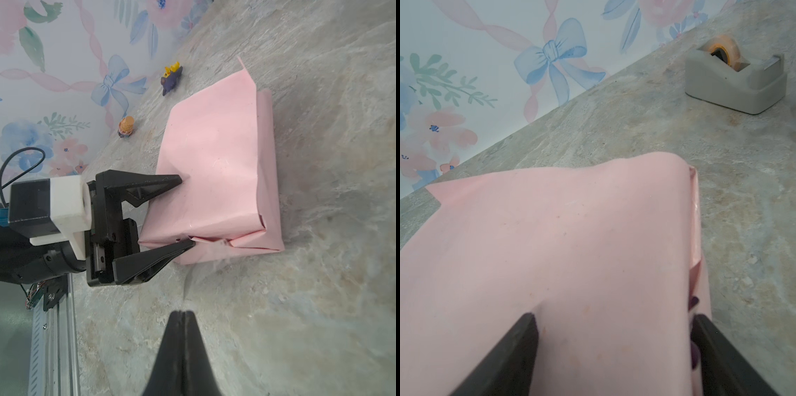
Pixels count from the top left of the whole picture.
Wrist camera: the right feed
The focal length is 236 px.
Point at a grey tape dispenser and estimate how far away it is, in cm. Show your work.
Location: (735, 81)
Endpoints: (685, 58), (785, 89)
Span in pixels = √((785 - 685)² + (89 - 58)²) = 105 px
Physical span ≈ 12.2 cm
Distance from the camera = focal length × physical span / span in pixels = 236 × 12.2 / 105 = 27.4 cm
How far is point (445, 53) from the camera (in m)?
0.373
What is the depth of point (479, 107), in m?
0.425
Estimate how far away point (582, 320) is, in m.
0.094
